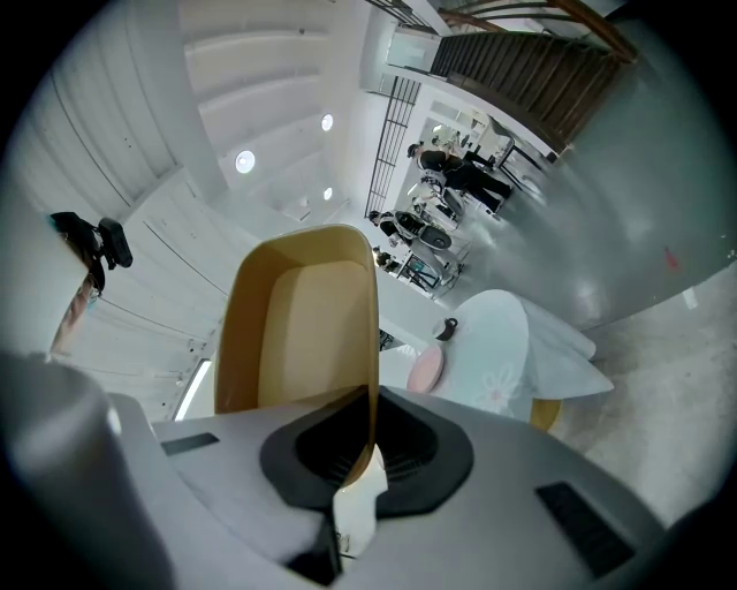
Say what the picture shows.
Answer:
A gripper holds a tan container in a large white room, with a cloth-covered table, people and equipment in the background, all seen tilted sideways.
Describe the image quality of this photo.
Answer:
It is a wide fisheye view with dark corners, and the background looks somewhat soft.
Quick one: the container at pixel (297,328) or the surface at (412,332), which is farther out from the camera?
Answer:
the surface at (412,332)
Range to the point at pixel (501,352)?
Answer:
15.4 inches
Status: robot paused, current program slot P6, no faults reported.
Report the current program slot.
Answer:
P6
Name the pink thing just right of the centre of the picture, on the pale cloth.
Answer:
It looks like a round pink plate.
